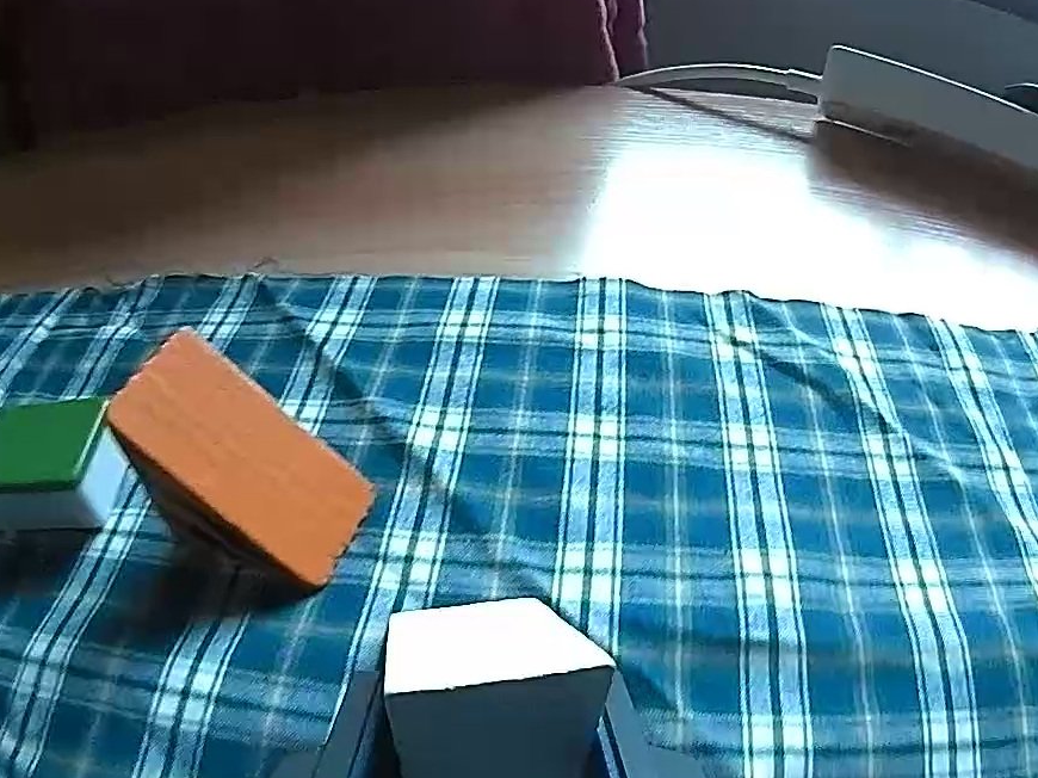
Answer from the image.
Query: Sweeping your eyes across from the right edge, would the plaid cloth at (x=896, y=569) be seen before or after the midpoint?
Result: before
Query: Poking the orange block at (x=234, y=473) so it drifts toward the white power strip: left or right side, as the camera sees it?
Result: left
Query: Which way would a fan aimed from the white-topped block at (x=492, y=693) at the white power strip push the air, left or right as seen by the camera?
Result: right
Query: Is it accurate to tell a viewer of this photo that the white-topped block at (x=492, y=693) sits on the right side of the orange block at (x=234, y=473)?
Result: yes
